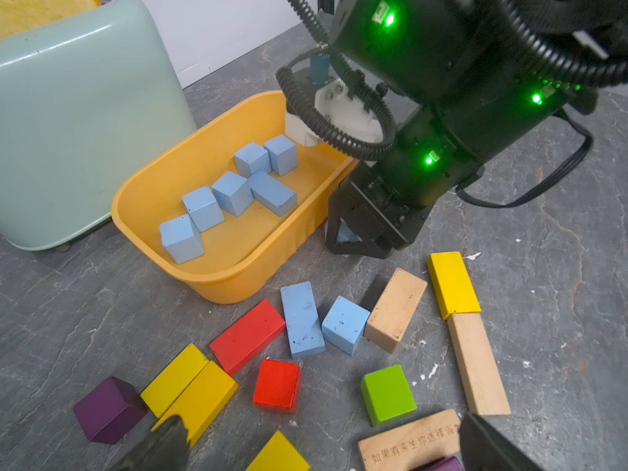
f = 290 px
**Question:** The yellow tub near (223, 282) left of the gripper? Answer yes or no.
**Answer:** Yes.

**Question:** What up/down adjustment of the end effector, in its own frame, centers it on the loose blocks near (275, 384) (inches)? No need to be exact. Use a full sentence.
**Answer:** The up/down offset of the loose blocks near (275, 384) from the tool axis, in the gripper's frame, is 3 inches down.

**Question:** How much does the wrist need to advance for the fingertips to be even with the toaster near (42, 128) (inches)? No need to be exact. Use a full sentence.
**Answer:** For the fingertips to be even with the toaster near (42, 128), the arm must advance 8 inches.

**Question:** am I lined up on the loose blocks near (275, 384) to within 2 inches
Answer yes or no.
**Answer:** No.

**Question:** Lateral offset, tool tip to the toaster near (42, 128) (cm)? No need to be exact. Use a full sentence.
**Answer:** The left-right offset of the toaster near (42, 128) with respect to the end effector is 24 centimeters to the left.

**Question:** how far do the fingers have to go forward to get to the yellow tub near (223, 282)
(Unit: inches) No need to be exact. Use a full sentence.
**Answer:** Projected onto the approach axis, the distance from the fingertips to the yellow tub near (223, 282) comes to 5 inches.

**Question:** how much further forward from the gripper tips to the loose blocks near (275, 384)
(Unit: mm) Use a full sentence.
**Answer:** Projected onto the approach axis, the distance from the fingertips to the loose blocks near (275, 384) comes to 88 millimeters.

